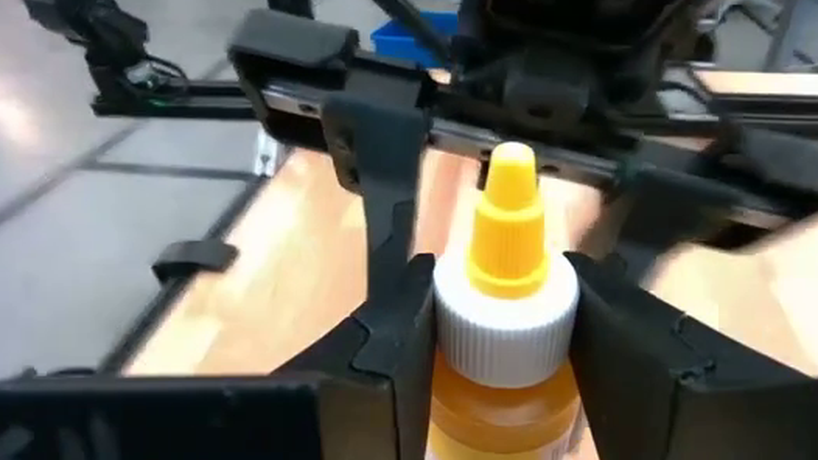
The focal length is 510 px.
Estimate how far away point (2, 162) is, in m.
2.249
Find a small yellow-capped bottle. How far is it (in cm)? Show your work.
Pixel: (501, 300)
Opposite edges: (437, 303), (576, 303)
Span in the image = 576 − 437 = 139 px
True span ≈ 2.3 cm
Distance = focal length × true span ÷ span in the image = 510 × 2.3 ÷ 139 = 8.4 cm
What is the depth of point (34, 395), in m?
0.035
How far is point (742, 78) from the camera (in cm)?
59.5
